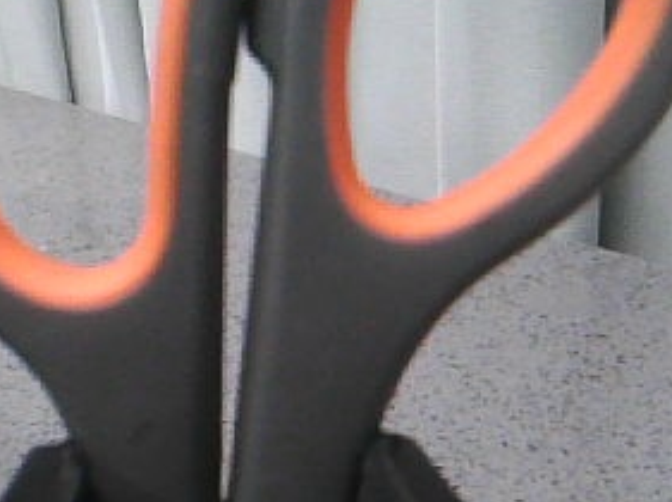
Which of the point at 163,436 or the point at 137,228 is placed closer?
the point at 163,436

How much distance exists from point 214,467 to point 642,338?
1.149 feet

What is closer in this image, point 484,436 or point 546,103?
point 484,436

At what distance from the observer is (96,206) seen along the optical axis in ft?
1.796

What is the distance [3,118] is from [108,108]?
6.2 centimetres

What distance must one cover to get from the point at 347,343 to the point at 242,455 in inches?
0.56

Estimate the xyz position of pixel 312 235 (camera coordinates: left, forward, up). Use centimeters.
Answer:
(0.2, 9.8, 0.1)

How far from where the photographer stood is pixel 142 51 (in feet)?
2.109

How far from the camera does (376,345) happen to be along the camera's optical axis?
0.332 feet

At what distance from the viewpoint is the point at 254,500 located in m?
0.105

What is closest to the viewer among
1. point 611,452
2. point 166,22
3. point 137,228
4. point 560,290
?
point 166,22

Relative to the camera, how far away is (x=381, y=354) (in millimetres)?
101

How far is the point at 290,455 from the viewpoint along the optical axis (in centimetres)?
10.3

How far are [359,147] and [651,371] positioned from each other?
23.4cm

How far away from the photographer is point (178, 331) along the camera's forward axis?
0.324ft

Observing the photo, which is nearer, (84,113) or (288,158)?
(288,158)

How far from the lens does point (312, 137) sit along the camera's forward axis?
97mm

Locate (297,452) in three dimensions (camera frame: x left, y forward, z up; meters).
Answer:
(0.003, 0.103, -0.018)

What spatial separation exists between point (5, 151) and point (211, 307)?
54.8cm

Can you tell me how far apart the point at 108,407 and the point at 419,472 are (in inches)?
1.10

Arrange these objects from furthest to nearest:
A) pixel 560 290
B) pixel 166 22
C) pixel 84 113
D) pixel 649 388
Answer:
pixel 84 113 > pixel 560 290 > pixel 649 388 > pixel 166 22

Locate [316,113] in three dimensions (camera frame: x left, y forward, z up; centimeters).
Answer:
(0.2, 9.6, 1.1)

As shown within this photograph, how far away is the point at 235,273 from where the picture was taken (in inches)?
20.08
